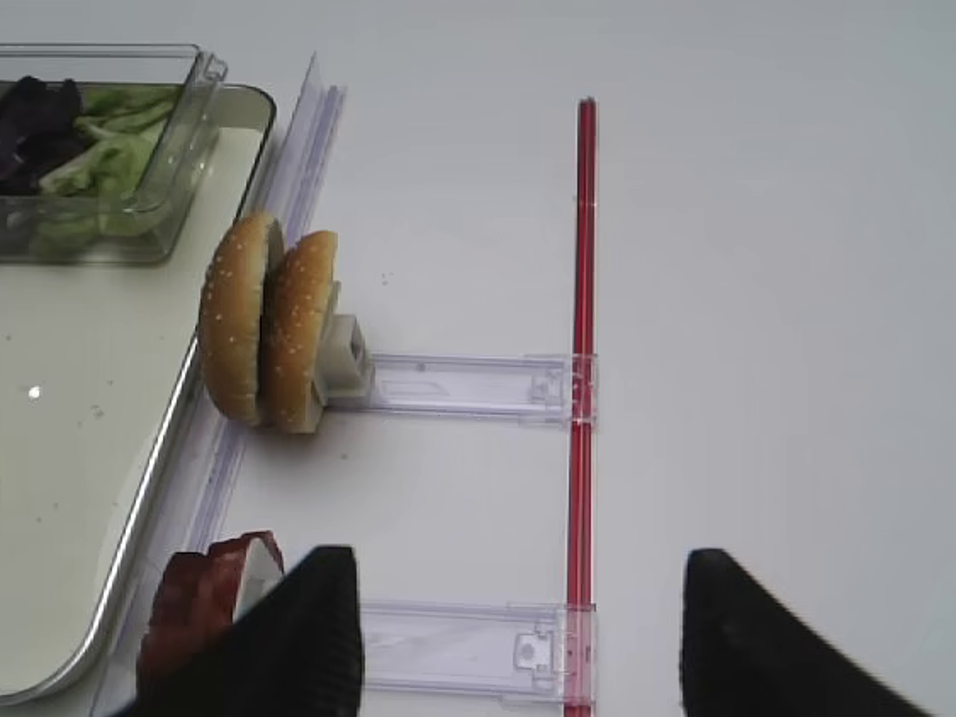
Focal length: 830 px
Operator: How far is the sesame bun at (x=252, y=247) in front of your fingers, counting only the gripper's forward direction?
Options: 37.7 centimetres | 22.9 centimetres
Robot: 22.9 centimetres
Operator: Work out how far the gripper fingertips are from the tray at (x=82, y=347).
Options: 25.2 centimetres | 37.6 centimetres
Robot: 37.6 centimetres
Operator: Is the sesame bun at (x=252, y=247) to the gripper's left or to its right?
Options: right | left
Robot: left
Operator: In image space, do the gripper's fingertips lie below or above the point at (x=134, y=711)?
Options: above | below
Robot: above
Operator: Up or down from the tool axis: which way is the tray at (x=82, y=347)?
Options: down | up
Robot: down
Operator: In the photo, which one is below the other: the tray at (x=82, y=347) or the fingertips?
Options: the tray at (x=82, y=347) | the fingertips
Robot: the fingertips
